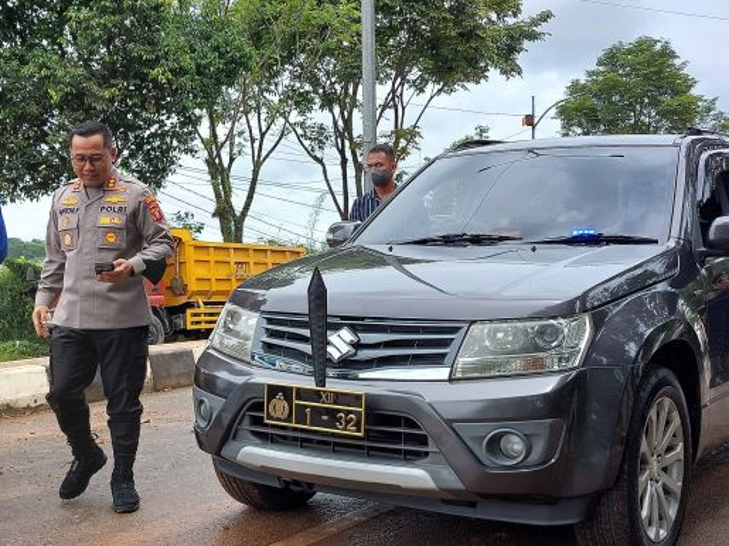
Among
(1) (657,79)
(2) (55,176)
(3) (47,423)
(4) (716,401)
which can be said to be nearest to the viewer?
(4) (716,401)

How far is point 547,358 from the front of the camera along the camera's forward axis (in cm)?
319

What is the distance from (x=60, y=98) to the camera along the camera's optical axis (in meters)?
16.7

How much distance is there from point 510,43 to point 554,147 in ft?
73.4

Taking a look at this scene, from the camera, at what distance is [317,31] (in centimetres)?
2335

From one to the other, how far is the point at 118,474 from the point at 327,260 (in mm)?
1532

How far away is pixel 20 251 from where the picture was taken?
73.5 ft

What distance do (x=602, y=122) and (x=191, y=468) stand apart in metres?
33.7

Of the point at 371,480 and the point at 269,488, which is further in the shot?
the point at 269,488

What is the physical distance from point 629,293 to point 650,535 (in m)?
0.89

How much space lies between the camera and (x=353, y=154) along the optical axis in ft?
88.3

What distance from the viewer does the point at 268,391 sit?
344cm

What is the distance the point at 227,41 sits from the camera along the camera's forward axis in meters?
18.9

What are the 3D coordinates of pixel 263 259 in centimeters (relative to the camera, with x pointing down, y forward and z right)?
(-27, 2012, -209)

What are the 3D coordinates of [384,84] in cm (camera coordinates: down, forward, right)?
(-497, 2592, 51)

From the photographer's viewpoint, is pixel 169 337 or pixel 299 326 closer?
pixel 299 326

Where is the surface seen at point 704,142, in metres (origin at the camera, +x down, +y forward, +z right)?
(-0.64, 4.86, 1.65)

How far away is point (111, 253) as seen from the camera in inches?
180

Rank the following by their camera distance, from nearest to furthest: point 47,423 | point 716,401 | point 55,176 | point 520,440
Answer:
point 520,440 < point 716,401 < point 47,423 < point 55,176

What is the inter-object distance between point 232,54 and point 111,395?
598 inches

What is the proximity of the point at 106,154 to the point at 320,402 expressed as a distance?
1.91 m

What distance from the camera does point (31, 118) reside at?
1719cm

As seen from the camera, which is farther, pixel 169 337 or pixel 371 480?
pixel 169 337
